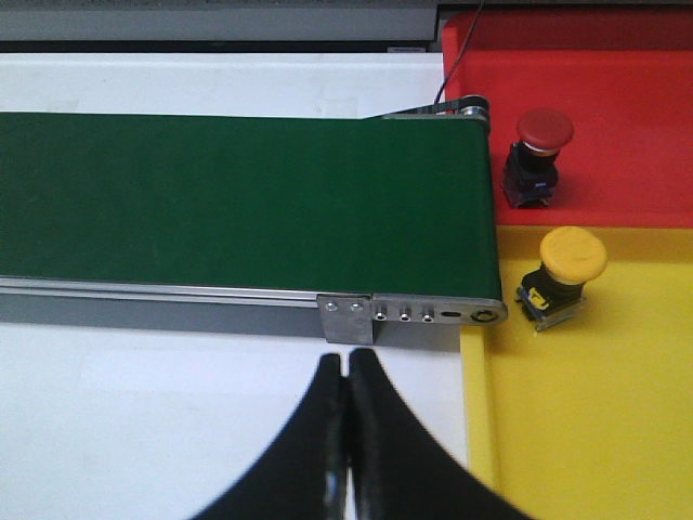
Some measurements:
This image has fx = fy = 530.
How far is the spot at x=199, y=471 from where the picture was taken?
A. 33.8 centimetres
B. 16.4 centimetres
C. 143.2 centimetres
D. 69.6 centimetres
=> A. 33.8 centimetres
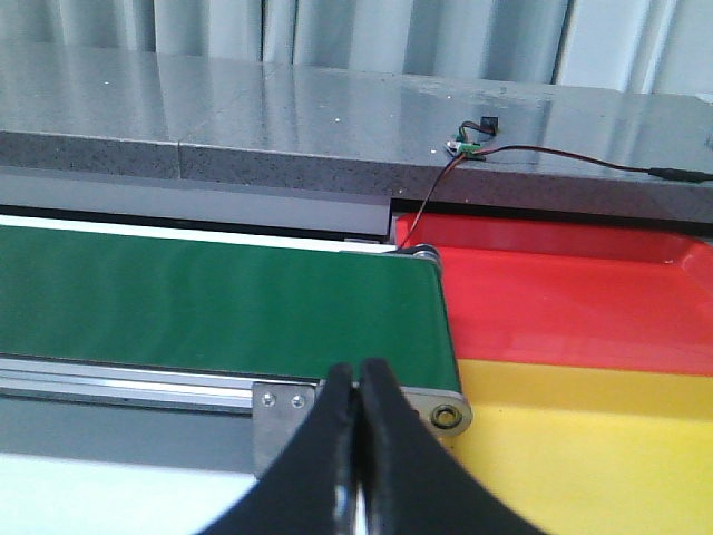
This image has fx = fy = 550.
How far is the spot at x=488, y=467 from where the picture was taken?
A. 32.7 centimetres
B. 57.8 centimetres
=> A. 32.7 centimetres
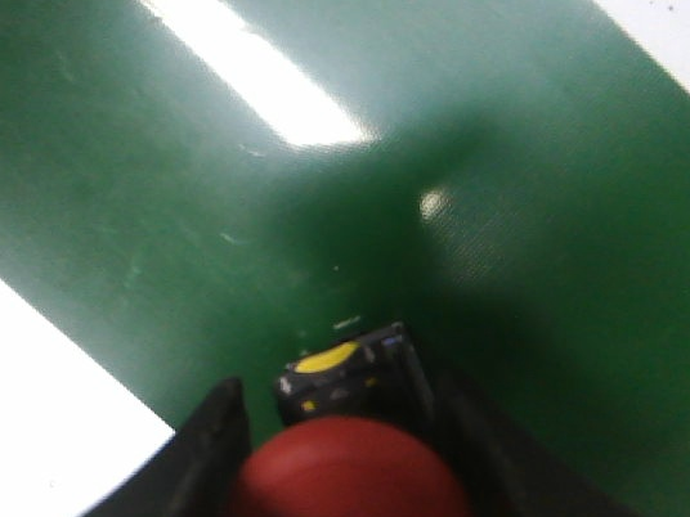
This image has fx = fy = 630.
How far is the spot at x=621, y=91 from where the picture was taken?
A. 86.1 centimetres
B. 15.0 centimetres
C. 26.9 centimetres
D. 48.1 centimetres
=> B. 15.0 centimetres
